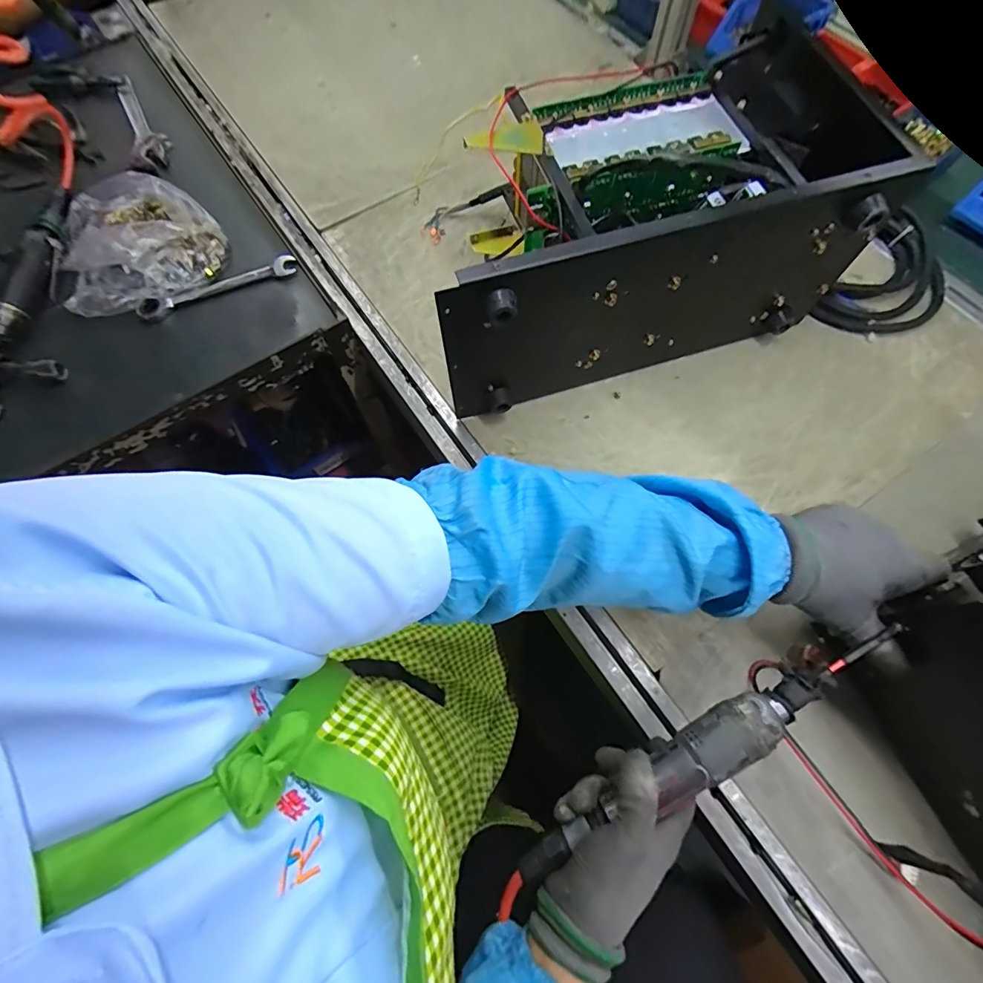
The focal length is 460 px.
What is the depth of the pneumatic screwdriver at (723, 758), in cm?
34.1
